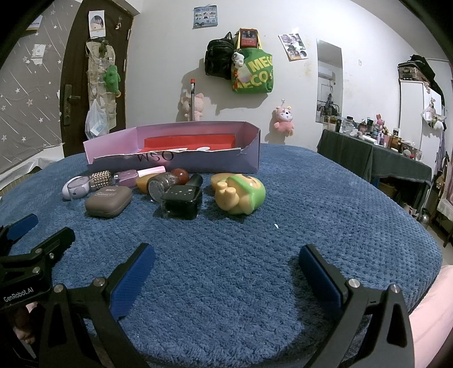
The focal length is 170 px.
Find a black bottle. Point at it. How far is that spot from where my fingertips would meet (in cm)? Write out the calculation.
Where the fingertips would meet: at (228, 244), depth ~ 12.9 cm
Black bottle: at (181, 202), depth ~ 14.6 cm
Forward = object depth - fingertip depth = 14.6 - 12.9 = 1.7 cm
Right of the fingertips ~ -4.0 cm
Down from the fingertips ~ -3.1 cm
Straight-line distance = sqrt(forward**2 + right**2 + down**2) = sqrt(1.7**2 + (-4.0)**2 + (-3.1)**2) = 5.3 cm
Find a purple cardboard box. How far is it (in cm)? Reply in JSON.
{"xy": [113, 151], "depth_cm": 33.1}
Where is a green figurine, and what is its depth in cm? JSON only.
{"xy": [112, 78], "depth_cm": 83.7}
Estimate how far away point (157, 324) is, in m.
0.066
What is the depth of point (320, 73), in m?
1.113
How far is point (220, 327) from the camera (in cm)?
6.8
